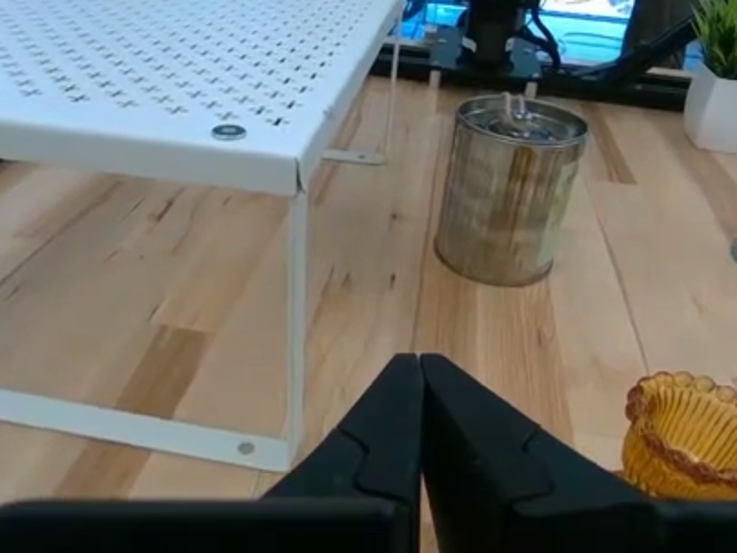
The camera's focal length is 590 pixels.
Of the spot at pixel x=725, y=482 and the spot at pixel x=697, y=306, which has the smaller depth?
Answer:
spot at pixel x=725, y=482
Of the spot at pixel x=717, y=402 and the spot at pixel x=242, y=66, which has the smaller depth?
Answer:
spot at pixel x=717, y=402
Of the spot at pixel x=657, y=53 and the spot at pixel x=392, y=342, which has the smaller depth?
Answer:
spot at pixel x=392, y=342
